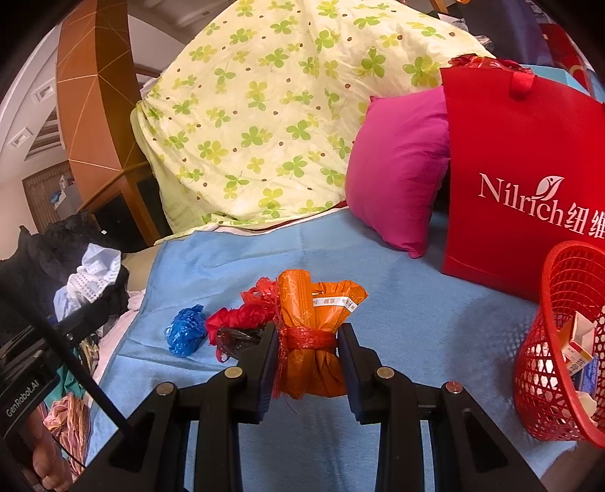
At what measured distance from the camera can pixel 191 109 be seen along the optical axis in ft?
2.53

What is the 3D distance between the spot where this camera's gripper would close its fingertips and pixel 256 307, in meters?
0.20

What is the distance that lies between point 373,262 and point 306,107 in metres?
0.75

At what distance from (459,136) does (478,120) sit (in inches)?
1.49

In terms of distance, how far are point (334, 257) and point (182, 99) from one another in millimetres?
1010

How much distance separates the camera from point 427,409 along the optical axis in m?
0.06

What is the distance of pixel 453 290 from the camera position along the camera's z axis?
0.32 meters

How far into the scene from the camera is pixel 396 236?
17.44 inches

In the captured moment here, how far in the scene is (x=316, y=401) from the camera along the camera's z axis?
0.24m

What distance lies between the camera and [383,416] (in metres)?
0.06

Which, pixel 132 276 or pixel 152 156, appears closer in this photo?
pixel 132 276

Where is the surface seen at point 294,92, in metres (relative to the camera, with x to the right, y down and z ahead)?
(-0.049, -0.723, 0.764)

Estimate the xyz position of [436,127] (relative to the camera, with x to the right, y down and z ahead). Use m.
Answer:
(0.231, -0.247, 0.311)

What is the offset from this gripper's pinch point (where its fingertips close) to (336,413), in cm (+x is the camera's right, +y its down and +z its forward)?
(3.3, 13.0, 9.7)

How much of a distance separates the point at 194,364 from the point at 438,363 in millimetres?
382

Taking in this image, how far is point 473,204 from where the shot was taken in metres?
0.25

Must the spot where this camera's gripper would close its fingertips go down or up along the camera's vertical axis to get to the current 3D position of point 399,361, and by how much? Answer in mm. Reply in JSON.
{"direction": "down", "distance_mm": 82}

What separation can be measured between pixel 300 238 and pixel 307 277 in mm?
504

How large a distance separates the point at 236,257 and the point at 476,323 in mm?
603

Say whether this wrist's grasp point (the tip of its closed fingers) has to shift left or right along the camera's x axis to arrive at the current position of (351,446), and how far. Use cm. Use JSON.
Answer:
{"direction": "right", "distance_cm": 4.6}

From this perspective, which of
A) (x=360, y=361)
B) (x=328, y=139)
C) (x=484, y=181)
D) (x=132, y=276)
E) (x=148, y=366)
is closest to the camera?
(x=360, y=361)

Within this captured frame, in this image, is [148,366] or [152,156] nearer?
[148,366]

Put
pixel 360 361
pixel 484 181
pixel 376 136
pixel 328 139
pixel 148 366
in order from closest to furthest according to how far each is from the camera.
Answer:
1. pixel 360 361
2. pixel 484 181
3. pixel 148 366
4. pixel 376 136
5. pixel 328 139

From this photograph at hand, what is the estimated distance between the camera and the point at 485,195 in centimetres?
22.3

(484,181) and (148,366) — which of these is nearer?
(484,181)

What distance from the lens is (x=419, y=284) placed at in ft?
1.18

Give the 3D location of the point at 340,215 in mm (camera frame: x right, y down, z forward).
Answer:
(106, -158, 704)
